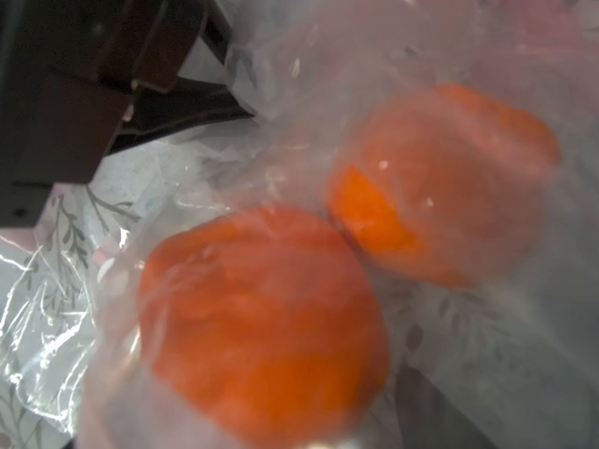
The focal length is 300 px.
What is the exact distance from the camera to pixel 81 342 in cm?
13.3

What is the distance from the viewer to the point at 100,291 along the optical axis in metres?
0.136

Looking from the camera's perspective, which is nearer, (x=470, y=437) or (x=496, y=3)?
(x=470, y=437)

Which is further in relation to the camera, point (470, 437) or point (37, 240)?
point (37, 240)

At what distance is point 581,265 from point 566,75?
8.3 cm

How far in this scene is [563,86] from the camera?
5.72 inches

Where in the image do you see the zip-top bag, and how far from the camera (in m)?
(6, 300), 0.137 m

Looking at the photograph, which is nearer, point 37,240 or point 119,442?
point 119,442

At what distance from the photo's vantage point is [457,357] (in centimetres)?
12.8

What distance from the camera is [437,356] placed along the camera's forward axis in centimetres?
12.8

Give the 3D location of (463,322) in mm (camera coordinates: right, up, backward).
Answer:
(67, -37, -130)

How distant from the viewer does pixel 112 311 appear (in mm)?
134

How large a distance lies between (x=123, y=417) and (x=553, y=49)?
21.8 cm

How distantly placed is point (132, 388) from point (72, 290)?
0.086 meters

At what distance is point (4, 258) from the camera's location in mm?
140

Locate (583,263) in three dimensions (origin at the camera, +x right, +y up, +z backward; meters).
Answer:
(0.117, -0.015, -0.132)

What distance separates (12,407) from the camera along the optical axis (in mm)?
129

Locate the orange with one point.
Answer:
(261, 322)

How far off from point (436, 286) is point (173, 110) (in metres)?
0.125
